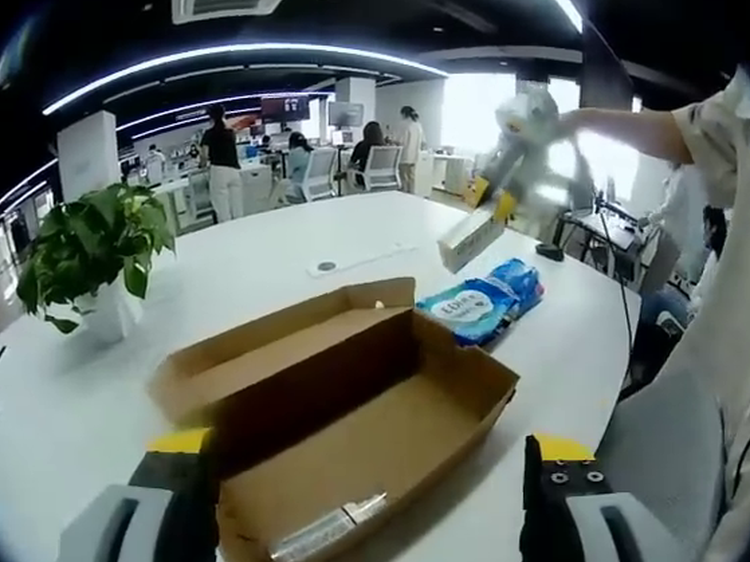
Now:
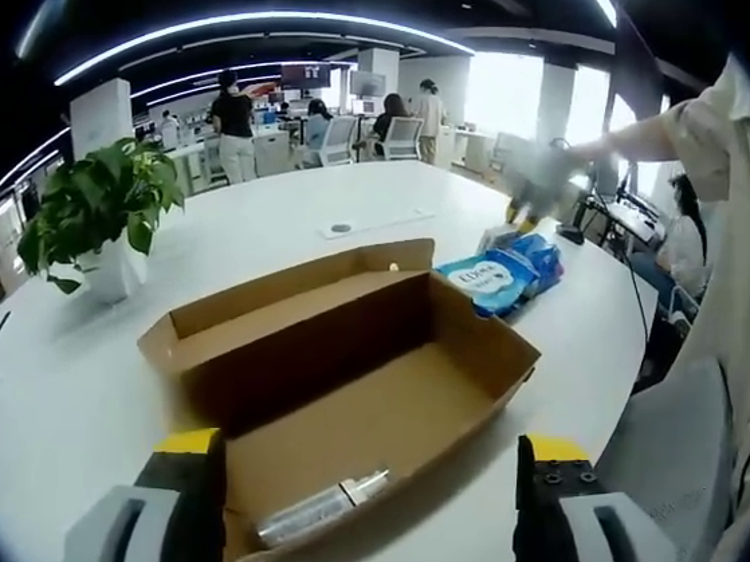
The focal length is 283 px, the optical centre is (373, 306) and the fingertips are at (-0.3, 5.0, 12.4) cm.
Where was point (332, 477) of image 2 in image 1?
[335, 502]
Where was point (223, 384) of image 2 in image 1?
[228, 422]
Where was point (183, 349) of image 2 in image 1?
[186, 391]
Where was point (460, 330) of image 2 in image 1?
[443, 361]
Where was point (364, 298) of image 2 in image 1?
[353, 337]
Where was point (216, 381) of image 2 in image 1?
[221, 420]
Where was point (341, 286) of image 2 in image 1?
[331, 325]
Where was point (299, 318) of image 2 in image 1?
[295, 360]
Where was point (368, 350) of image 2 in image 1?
[359, 384]
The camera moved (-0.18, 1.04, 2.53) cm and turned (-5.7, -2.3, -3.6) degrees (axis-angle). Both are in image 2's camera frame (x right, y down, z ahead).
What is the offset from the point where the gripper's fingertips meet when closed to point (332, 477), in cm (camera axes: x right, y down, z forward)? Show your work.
Same point in image 1: (335, 502)
Lens distortion: too large to triangulate
Estimated depth: about 21.5 cm
Right of the camera: about -3.6 cm
Down from the camera: about 15.1 cm
From the fingertips = (right, down, depth) - fingertips = (-3.6, 15.1, 21.5) - (-0.3, 5.0, 12.4) = (-3.3, 10.1, 9.1) cm
Between the fingers? no
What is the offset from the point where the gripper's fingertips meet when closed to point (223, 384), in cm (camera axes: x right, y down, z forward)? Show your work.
Same point in image 1: (228, 422)
Lens distortion: too large to triangulate
Estimated depth: about 21.8 cm
Right of the camera: about -13.2 cm
Down from the camera: about 6.9 cm
From the fingertips = (right, down, depth) - fingertips = (-13.2, 6.9, 21.8) - (-0.3, 5.0, 12.4) = (-12.9, 1.9, 9.4) cm
Between the fingers? no
